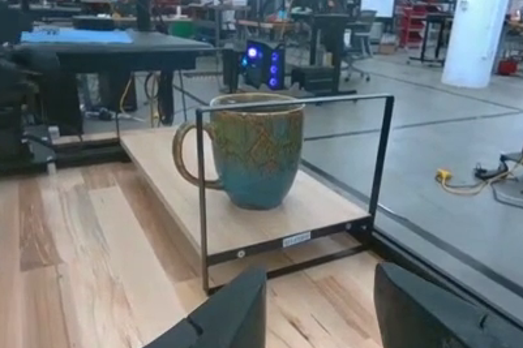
Q: From which side of the photo should a sideways-moving cover start so that the black frame bar seen at x=359, y=227 stays visible longer than the speckled olive-and-teal glazed mug seen at x=254, y=133, left or right?
a. right b. left
A: b
Q: If the black frame bar seen at x=359, y=227's image x-coordinate (increasing rightward) were mistakenly reported using the speckled olive-and-teal glazed mug seen at x=254, y=133's, would the value be too small or too large?
a. too large b. too small
A: b
